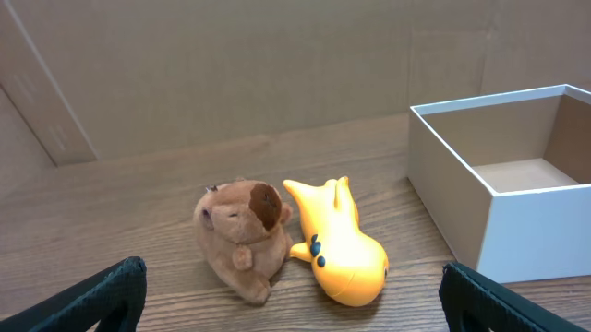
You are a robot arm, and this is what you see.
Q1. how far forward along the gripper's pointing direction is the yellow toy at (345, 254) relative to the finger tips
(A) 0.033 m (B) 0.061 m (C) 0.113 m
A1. C

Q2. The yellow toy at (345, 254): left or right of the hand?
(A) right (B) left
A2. A

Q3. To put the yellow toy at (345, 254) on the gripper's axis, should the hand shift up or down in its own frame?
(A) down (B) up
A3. A

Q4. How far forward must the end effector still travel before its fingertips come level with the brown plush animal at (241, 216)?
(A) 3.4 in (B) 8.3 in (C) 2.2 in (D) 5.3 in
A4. D

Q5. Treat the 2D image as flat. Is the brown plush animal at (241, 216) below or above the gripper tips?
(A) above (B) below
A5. A

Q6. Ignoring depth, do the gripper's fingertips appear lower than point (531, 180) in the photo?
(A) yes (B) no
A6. A

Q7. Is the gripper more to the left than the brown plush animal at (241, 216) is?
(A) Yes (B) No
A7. B

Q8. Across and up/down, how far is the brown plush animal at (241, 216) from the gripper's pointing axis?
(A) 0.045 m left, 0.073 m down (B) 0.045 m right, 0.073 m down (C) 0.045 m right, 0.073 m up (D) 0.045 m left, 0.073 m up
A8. A

